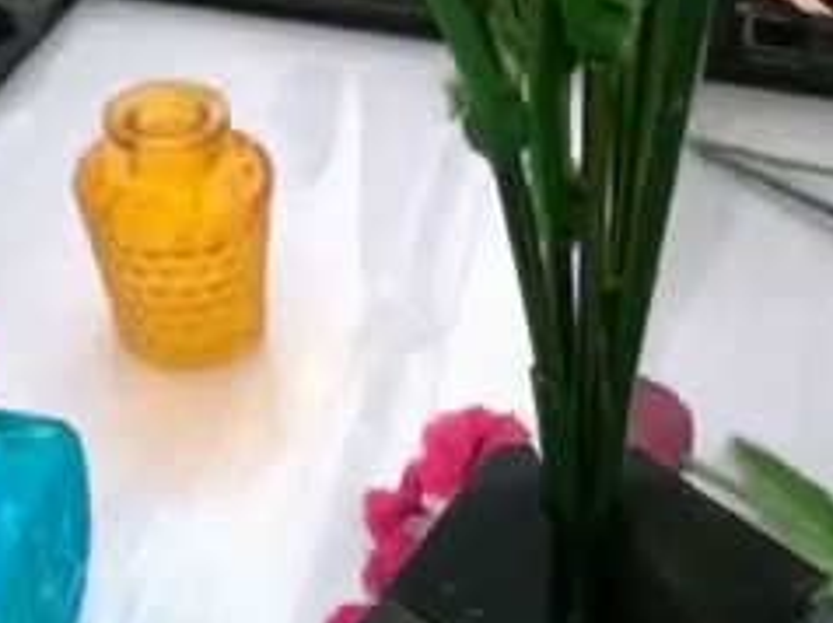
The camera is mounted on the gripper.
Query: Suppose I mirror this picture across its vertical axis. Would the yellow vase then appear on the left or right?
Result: right
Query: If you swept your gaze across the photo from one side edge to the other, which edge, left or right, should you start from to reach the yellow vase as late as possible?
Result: right
